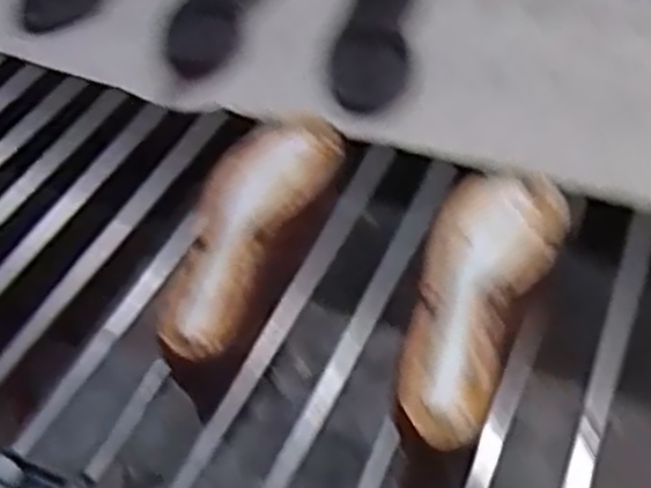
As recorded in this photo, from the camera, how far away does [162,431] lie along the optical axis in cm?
75.8

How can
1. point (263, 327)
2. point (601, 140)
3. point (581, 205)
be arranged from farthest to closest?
point (601, 140), point (581, 205), point (263, 327)

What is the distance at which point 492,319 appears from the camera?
61.0 centimetres

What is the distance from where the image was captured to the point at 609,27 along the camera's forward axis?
0.94 meters

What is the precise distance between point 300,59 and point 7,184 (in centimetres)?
32.6

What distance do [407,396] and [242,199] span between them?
7.95 inches

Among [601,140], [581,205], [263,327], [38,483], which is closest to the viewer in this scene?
[38,483]

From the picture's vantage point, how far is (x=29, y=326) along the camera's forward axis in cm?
65.6

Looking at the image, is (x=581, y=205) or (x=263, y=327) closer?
(x=263, y=327)

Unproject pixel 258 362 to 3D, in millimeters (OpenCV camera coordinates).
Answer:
(-51, 88, 653)

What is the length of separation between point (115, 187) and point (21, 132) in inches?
5.51

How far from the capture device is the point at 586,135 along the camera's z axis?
0.88 metres

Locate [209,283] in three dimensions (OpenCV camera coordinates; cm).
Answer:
(-8.5, 2.9, 63.7)

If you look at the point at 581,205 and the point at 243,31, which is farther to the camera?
the point at 243,31

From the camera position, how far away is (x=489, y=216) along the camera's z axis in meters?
0.66

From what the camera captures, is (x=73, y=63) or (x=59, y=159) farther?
(x=73, y=63)

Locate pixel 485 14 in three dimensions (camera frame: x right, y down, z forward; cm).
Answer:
(17.5, -25.5, 98.2)

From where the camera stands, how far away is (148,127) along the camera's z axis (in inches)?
34.13

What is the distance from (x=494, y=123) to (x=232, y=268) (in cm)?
36.7

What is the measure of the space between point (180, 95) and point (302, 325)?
266 mm

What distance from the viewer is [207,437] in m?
0.62

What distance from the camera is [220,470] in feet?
2.48

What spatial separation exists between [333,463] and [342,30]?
46.1 centimetres
